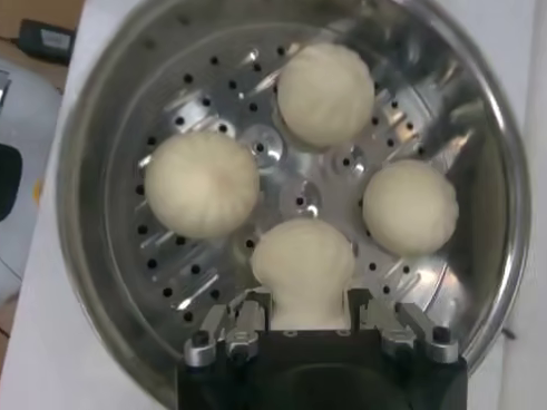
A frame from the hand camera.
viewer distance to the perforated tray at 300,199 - 28 centimeters
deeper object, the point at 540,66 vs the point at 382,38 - The point at 540,66
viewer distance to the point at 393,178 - 26 centimeters
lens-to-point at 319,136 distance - 26 centimeters
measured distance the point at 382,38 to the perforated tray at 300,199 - 14 centimeters
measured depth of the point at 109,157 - 24 centimeters
